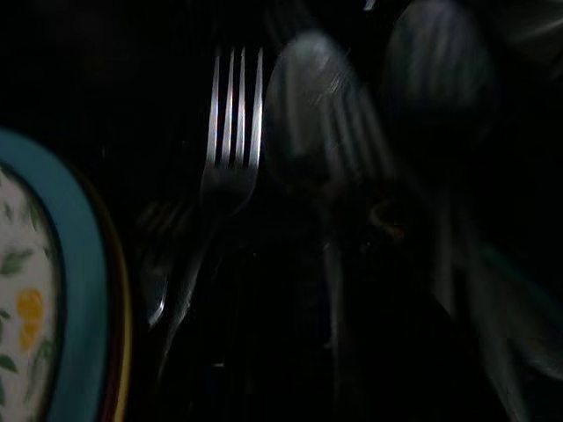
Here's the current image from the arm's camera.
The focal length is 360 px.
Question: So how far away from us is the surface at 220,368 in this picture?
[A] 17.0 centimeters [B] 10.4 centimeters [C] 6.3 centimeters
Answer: [C]

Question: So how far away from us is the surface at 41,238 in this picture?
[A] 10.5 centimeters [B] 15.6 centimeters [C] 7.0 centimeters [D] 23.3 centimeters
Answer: [A]

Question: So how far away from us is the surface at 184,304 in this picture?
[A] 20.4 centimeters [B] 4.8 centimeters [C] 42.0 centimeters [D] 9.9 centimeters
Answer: [D]

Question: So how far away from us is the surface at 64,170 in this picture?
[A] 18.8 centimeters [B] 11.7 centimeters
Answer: [B]

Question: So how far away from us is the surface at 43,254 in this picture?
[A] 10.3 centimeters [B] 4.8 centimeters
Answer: [A]

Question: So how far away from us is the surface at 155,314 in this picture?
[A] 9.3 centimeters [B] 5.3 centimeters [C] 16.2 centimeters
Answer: [A]

